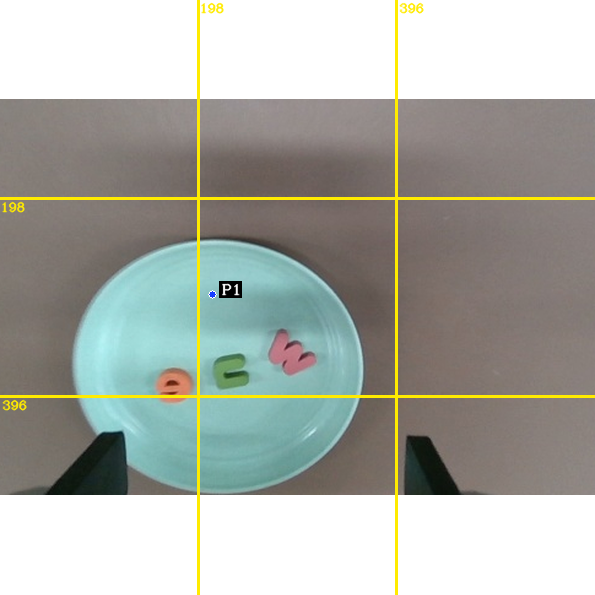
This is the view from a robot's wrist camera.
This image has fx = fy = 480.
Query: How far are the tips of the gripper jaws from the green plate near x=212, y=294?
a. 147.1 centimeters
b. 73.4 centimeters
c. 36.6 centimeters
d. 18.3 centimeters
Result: d. 18.3 centimeters
